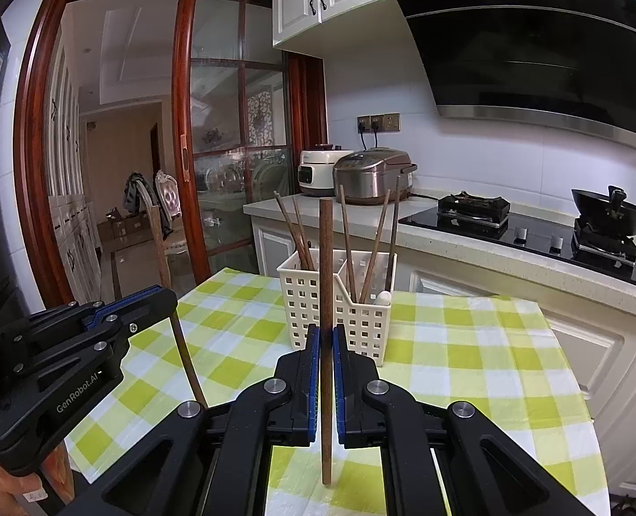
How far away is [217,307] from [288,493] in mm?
424

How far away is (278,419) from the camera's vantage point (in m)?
0.068

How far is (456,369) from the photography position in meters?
0.338

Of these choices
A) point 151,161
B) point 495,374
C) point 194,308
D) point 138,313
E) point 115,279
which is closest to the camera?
point 138,313

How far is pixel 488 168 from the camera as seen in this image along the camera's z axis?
92.2cm

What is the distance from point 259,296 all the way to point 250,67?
129.2cm

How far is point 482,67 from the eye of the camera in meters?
0.644

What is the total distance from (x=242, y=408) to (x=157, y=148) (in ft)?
18.548

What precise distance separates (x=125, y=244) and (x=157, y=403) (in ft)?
16.011

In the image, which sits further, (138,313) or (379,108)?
(379,108)

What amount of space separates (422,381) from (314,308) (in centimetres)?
18.3

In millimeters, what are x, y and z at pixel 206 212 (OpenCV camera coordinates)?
(-553, -228, 1264)

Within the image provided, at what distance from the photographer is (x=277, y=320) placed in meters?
0.501

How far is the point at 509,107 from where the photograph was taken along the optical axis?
69.0 centimetres

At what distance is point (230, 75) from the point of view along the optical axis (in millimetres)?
1137

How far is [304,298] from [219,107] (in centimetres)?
123.9

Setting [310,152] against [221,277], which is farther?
[310,152]

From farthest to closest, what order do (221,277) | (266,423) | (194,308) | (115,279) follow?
(115,279), (221,277), (194,308), (266,423)

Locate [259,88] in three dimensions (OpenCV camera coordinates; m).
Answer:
(-0.328, -0.939, 1.286)

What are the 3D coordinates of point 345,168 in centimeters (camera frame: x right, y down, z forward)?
(10.2, -33.8, 99.8)

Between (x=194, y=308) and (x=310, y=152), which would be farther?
(x=310, y=152)

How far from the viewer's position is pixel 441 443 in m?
0.060

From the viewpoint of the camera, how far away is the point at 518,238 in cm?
53.5
